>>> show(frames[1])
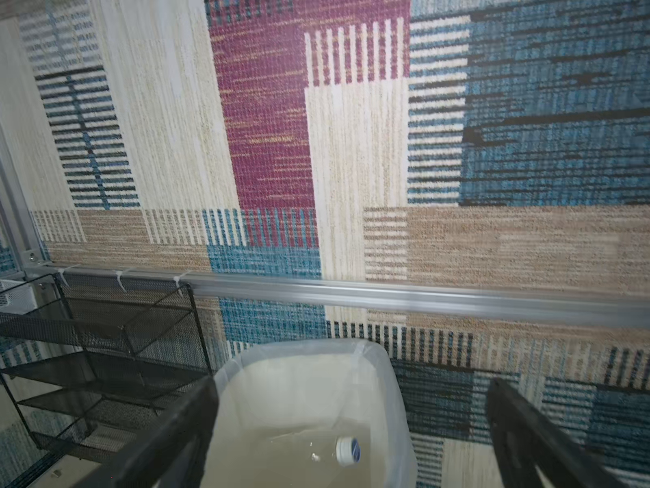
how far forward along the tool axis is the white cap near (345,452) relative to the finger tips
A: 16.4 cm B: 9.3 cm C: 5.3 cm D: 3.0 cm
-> A: 16.4 cm
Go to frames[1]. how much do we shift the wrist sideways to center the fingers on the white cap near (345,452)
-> Left by 0.8 cm
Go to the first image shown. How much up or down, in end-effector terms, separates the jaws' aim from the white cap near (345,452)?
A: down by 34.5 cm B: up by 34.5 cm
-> A: down by 34.5 cm
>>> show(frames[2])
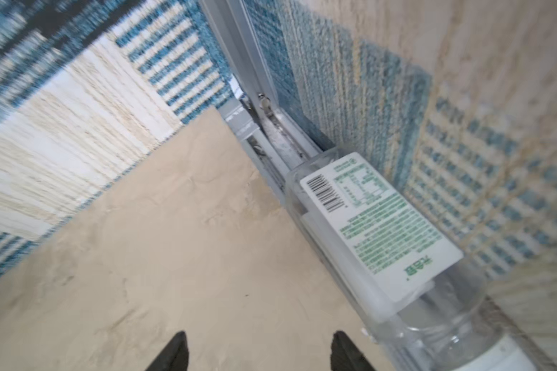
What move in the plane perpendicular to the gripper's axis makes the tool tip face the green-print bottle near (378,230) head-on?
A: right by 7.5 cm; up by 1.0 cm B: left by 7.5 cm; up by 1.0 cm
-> A: right by 7.5 cm; up by 1.0 cm
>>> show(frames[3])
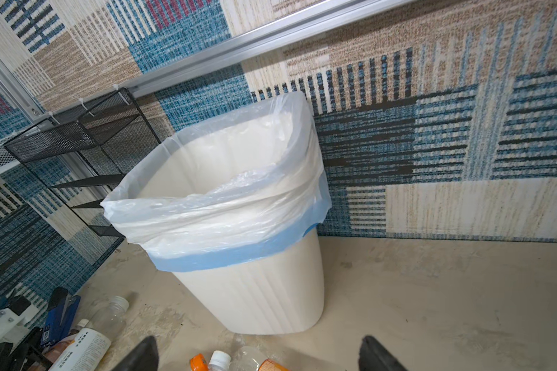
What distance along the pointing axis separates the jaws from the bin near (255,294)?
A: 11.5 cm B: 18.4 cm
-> B: 18.4 cm
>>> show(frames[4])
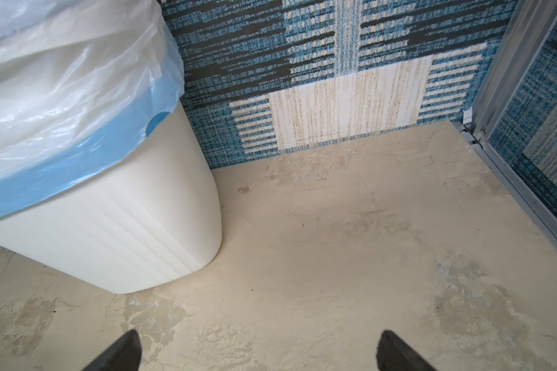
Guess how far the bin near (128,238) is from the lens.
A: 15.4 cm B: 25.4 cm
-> B: 25.4 cm
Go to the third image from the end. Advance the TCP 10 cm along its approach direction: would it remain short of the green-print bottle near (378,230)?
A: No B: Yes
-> A: No
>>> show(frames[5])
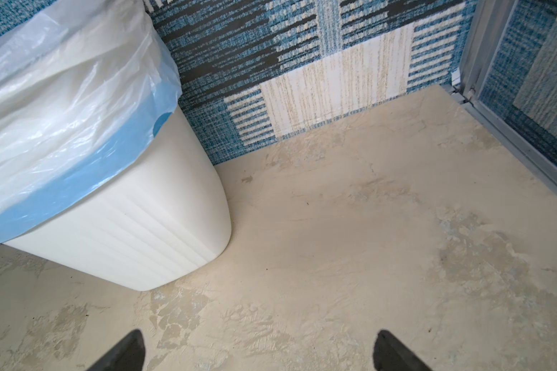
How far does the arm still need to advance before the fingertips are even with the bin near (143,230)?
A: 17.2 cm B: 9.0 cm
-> A: 17.2 cm
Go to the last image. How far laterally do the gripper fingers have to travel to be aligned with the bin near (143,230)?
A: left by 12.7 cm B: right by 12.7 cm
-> A: left by 12.7 cm
